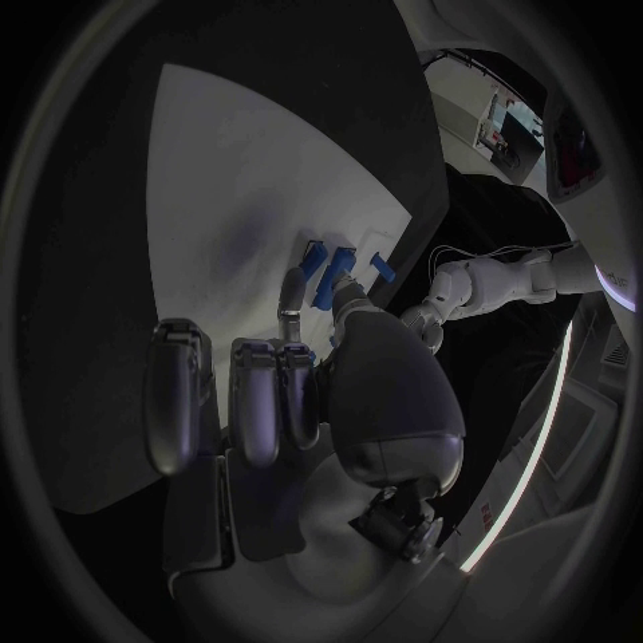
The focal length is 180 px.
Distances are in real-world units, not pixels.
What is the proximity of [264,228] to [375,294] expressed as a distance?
420mm

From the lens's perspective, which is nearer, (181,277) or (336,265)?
(181,277)

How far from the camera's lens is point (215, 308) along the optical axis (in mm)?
138

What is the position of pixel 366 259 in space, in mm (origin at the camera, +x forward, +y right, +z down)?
(276, 79, -79)

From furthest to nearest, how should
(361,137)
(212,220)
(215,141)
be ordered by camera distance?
1. (361,137)
2. (212,220)
3. (215,141)

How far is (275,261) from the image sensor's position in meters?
0.16

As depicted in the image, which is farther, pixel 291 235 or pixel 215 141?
pixel 291 235

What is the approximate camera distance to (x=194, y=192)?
78 millimetres

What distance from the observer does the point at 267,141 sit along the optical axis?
0.09 meters

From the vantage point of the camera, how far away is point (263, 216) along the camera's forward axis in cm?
12.1

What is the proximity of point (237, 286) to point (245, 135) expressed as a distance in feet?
0.31

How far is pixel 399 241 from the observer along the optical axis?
368 mm

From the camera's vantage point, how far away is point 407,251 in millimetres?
474

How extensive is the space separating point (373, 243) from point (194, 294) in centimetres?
24.3

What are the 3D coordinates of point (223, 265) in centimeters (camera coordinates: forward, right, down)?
(12.1, -7.0, -3.3)

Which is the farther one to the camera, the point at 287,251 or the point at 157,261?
the point at 287,251

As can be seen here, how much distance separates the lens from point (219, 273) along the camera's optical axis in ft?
0.40

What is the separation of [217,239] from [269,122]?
6.9 cm

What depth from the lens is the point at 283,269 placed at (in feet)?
0.56

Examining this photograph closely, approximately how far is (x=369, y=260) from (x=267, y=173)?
0.22 m

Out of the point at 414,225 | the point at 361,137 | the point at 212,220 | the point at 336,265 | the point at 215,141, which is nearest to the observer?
the point at 215,141

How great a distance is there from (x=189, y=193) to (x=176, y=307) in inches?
2.65

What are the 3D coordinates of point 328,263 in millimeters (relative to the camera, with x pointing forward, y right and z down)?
(195, 13, -51)
